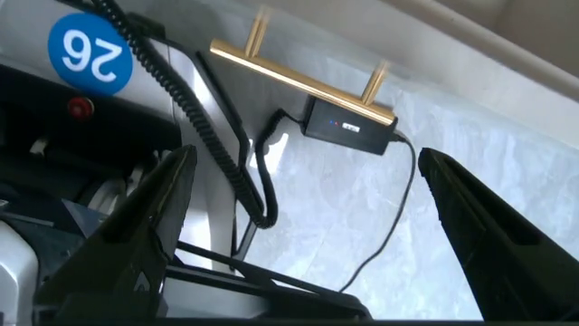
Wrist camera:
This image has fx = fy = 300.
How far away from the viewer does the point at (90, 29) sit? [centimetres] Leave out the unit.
32.4
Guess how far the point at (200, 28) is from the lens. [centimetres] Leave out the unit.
57.5
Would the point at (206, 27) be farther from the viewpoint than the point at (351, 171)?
no
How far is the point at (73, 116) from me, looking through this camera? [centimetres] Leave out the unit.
36.5
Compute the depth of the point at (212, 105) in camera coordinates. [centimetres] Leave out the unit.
38.0
